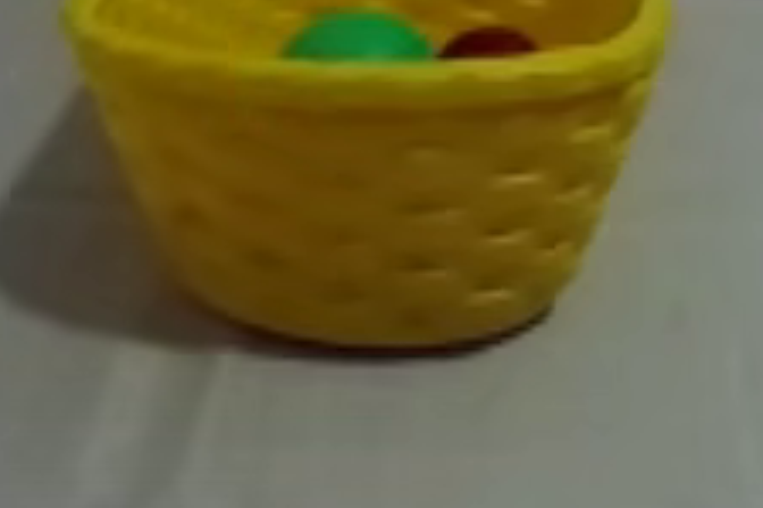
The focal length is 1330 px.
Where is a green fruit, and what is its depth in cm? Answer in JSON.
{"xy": [362, 25], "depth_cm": 47.9}
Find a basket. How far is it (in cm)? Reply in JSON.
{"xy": [369, 196], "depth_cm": 38.5}
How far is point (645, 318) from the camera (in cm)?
44.7
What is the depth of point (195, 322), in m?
0.448
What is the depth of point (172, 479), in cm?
39.1
